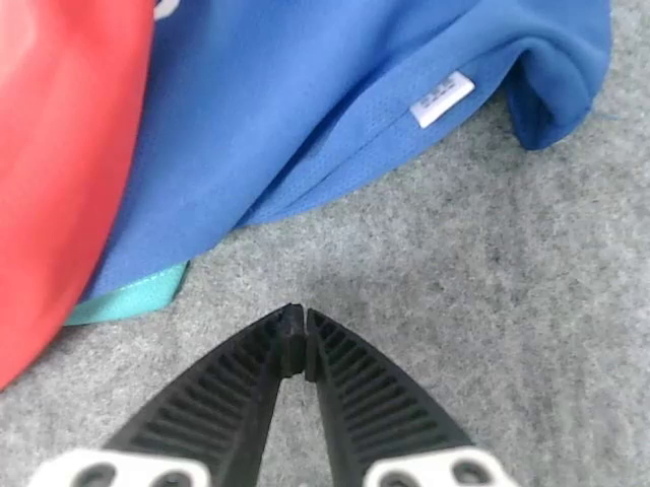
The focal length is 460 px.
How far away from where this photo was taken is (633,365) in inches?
5.06

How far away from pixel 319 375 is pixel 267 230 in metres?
0.05

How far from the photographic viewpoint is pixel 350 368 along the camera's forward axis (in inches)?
3.95

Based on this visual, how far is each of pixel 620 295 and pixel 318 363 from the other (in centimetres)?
8.8

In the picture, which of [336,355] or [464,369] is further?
[464,369]

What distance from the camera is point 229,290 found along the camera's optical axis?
137 mm

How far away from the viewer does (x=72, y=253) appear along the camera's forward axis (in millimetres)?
123

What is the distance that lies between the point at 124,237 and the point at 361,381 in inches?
3.24

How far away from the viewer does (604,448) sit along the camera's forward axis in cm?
12.7

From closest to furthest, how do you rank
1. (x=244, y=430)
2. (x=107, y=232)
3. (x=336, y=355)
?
(x=244, y=430), (x=336, y=355), (x=107, y=232)

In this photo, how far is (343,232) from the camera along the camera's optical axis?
0.14m

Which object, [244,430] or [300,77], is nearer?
[244,430]

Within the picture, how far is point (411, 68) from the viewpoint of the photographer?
5.37 inches

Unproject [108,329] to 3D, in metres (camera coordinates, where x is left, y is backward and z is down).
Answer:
(0.063, -0.138, 0.027)

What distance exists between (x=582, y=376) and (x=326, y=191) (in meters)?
0.09

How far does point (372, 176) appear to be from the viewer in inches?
5.36

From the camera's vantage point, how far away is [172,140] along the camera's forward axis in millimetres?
137

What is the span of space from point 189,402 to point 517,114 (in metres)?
0.12

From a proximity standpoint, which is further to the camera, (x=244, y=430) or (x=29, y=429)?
(x=29, y=429)

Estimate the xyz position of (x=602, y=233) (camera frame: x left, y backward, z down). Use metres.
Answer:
(-0.080, -0.132, -0.002)

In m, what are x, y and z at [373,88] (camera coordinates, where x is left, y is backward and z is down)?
(-0.015, -0.137, -0.045)

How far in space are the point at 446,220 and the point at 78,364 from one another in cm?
11.6

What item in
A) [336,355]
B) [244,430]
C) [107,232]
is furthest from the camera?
[107,232]
